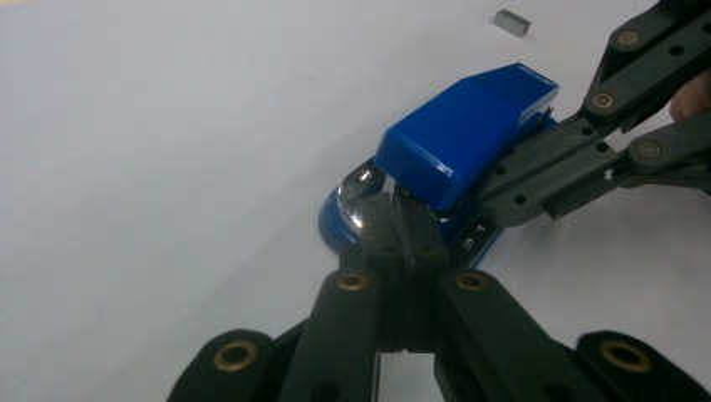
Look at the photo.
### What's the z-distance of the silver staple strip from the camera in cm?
~26.4 cm

